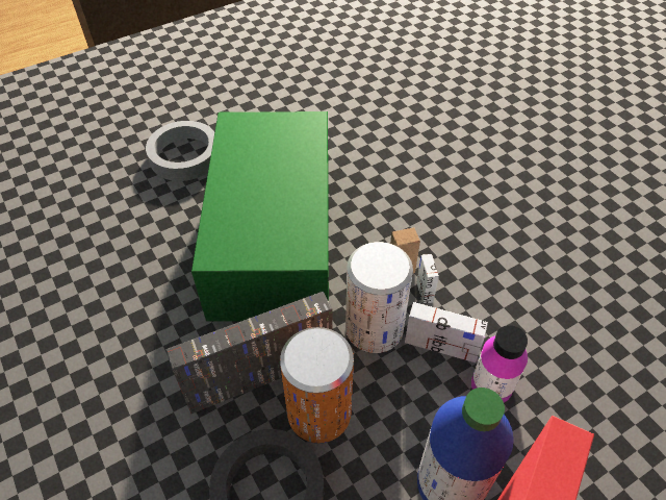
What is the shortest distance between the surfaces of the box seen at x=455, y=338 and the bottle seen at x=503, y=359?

0.8 cm

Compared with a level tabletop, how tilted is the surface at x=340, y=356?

0°

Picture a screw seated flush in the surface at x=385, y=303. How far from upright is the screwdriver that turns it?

90°

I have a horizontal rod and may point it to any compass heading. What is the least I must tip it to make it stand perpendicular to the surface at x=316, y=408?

0°

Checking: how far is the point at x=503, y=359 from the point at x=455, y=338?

7.3 cm

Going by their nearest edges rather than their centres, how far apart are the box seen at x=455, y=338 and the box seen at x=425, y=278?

3.8 cm

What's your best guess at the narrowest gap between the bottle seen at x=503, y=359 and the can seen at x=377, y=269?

8.7 cm

